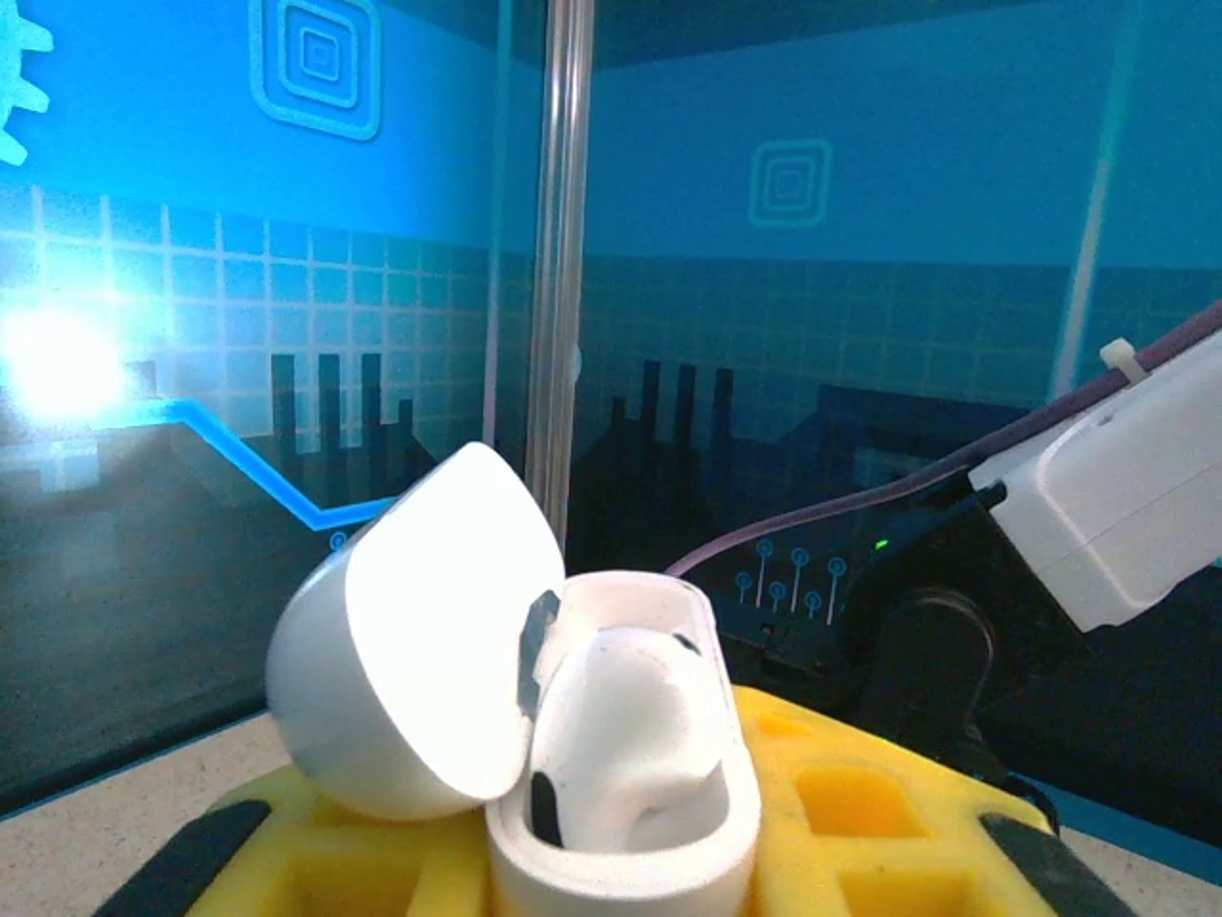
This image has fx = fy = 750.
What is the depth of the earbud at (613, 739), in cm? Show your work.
Physical size ≈ 1.8 cm
Edge pixels: (533, 739), (726, 739)
Apparent size = 726 − 533 = 193 px
Distance = focal length × physical size ÷ apparent size = 750 × 1.8 ÷ 193 = 7.0 cm
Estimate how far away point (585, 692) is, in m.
0.07
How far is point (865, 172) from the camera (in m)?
0.64
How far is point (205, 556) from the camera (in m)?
0.58
